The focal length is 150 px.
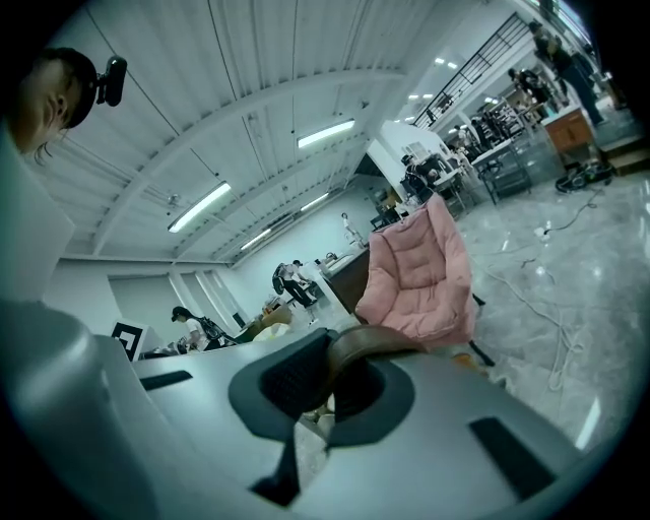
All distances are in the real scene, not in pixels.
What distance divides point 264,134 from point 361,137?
2.717 meters

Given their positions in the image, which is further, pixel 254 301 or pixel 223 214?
pixel 254 301

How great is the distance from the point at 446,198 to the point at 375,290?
10.771 ft

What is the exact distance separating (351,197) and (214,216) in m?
4.027

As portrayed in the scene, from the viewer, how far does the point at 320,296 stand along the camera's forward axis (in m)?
3.666

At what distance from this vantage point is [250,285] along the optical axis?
4.471 metres

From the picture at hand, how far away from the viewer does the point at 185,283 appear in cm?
280.5

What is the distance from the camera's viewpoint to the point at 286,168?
3.009 meters

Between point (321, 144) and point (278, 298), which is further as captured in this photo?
point (278, 298)

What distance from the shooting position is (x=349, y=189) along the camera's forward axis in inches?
193.89

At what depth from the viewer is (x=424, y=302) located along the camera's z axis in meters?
0.791

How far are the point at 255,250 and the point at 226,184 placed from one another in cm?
295.4

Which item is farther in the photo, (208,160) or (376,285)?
(208,160)

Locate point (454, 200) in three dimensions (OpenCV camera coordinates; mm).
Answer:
(2640, -1173, 2516)

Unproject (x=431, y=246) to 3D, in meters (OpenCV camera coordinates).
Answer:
(0.679, -0.072, 0.883)

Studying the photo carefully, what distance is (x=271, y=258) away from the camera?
4582 mm

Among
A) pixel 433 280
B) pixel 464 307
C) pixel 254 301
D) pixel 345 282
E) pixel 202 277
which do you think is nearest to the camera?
pixel 464 307

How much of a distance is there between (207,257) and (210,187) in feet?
9.393

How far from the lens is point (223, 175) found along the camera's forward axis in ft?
6.664

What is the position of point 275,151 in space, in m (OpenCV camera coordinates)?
(-0.896, -1.868, 2.328)

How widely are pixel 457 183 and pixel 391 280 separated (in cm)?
307.5

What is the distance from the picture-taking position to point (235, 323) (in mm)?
3699

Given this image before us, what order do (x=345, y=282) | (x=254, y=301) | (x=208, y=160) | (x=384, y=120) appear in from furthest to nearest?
(x=254, y=301), (x=384, y=120), (x=208, y=160), (x=345, y=282)
